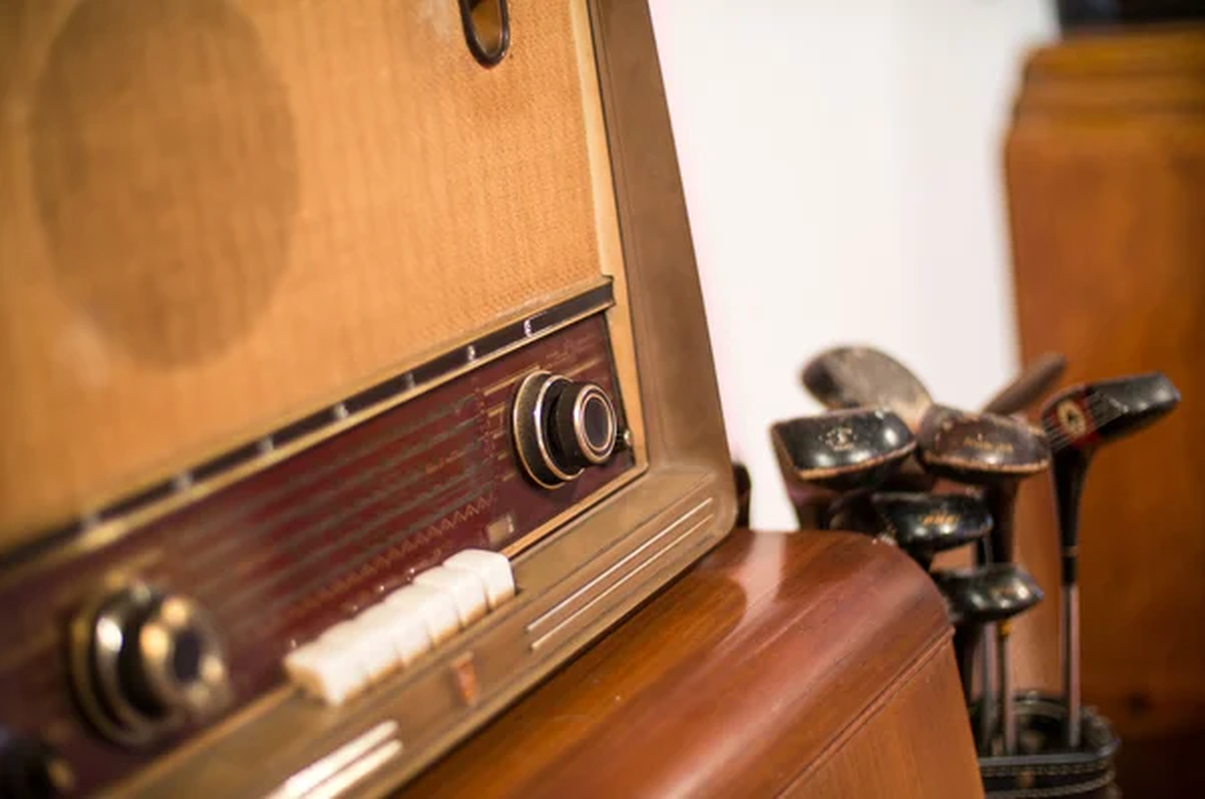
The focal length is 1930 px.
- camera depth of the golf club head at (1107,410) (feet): 4.6
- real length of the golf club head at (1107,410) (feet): 0.3
